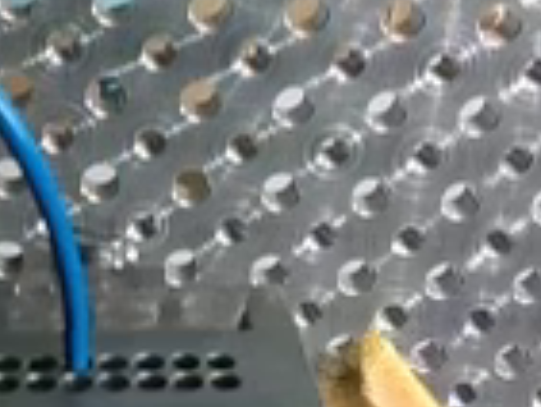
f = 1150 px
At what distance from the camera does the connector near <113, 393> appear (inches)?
Approximately 4.9 inches

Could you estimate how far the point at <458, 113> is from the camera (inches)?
Approximately 10.2 inches

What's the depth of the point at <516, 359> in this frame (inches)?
Approximately 11.4 inches

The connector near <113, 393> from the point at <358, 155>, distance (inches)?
Approximately 5.6 inches

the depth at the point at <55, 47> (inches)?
Approximately 9.4 inches

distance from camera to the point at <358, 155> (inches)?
Approximately 10.2 inches

